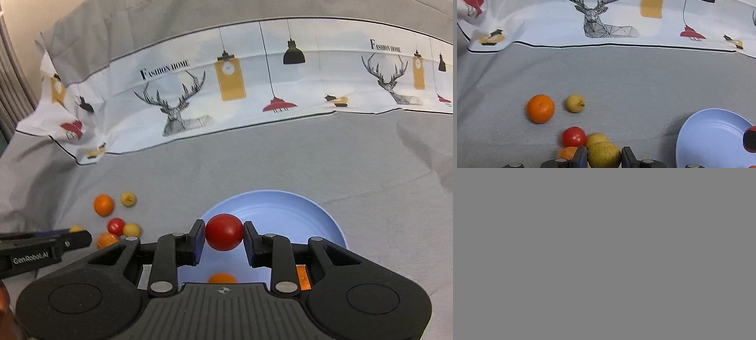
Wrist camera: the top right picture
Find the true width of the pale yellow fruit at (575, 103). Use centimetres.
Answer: 3.0 centimetres
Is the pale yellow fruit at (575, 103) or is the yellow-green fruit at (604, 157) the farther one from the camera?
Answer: the pale yellow fruit
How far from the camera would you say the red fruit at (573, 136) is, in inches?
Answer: 10.0 inches
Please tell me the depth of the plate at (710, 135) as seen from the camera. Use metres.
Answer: 0.308 metres
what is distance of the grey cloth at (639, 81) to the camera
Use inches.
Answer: 14.4 inches
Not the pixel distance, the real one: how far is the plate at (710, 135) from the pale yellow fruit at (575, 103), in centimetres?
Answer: 21.9 centimetres
